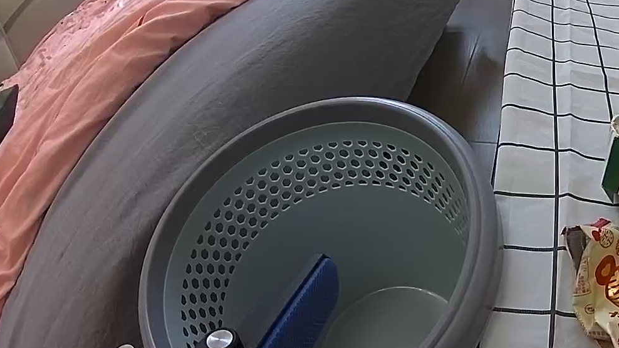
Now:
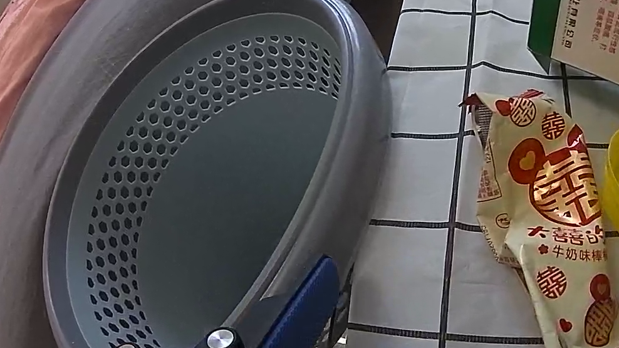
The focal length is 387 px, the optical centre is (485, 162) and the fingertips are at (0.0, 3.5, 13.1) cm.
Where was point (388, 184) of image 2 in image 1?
[504, 283]
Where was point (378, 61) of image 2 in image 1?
[491, 189]
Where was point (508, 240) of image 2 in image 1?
[597, 320]
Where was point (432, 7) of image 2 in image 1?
[524, 142]
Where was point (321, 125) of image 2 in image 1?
[406, 219]
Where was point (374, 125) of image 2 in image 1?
[498, 241]
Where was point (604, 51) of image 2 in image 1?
out of view
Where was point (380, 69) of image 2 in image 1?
[492, 195]
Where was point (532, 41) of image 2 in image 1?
[605, 182]
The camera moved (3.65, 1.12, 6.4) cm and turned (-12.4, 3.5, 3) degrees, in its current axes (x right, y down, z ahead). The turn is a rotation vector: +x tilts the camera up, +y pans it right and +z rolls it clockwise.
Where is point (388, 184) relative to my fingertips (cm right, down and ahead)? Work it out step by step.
Same point in image 1: (504, 283)
Lens distortion: small
Without the rotation = (504, 283) rotated by (12.4, -3.5, -3) degrees = (484, 195)
Parallax in x = 484 - 388 = 96 px
Pixels from centre = 484 - 485 = -1 px
Depth = (focal length * move right - pixels from centre * move ahead) / parallax = (387 * 3.65 - (-1) * 6.4) / 96 = (1412.55 - (-6.4)) / 96 = 1418.95 / 96 = 14.8 cm
Right of the camera = (x - centre x) * depth / focal length = (388 - 485) * 14.8 / 387 = -3.7 cm
Down from the camera = (y - centre y) * depth / focal length = (184 - 162) * 14.8 / 387 = 0.8 cm
From the fingertips = (right, down, depth) - fingertips = (-3.7, 0.8, 14.8) - (0.0, 3.5, 13.1) = (-3.7, -2.7, 1.7) cm
Would the fingertips close on that exact spot? no
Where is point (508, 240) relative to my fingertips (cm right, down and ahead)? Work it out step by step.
Same point in image 1: (597, 320)
Lens distortion: too large to triangulate
Depth ~ 12.0 cm
Right of the camera = (x - centre x) * depth / focal length = (508 - 485) * 12.0 / 387 = 0.7 cm
Down from the camera = (y - centre y) * depth / focal length = (240 - 162) * 12.0 / 387 = 2.4 cm
From the fingertips = (right, down, depth) - fingertips = (0.7, 2.4, 12.0) - (0.0, 3.5, 13.1) = (0.7, -1.1, -1.1) cm
Would the fingertips close on that exact spot? maybe
